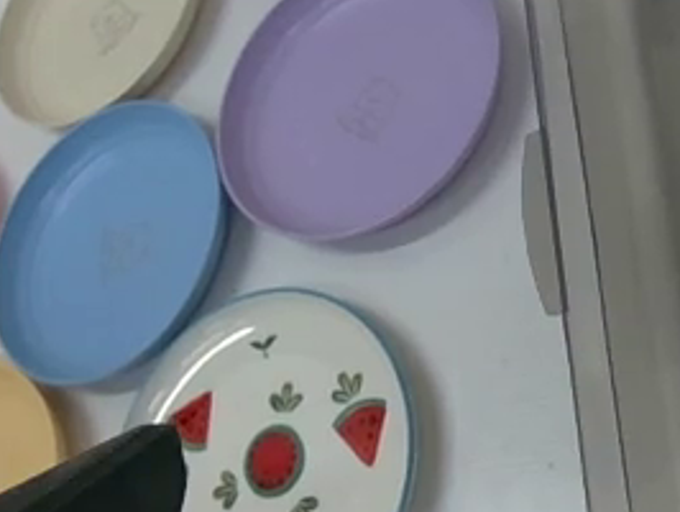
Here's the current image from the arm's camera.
Input: The point at (394, 32) and the point at (512, 416): which one is nearer to the camera?
Output: the point at (512, 416)
Input: What's the camera's distance to the point at (292, 510)? No need to be exact.
Output: 22 in
Input: which of the point at (108, 328) and the point at (635, 21) does the camera see from farther away
Output: the point at (108, 328)
Input: In the actual world, the point at (108, 328) is how far from the point at (512, 416)? No need to be exact.
Output: 12 in
Input: How far away does the point at (249, 480) sit from the point where this was shot? No need to be exact.
Output: 23 in
Input: Please give distance of the point at (635, 21) from the point at (249, 480). No need to be exact.
Output: 13 in
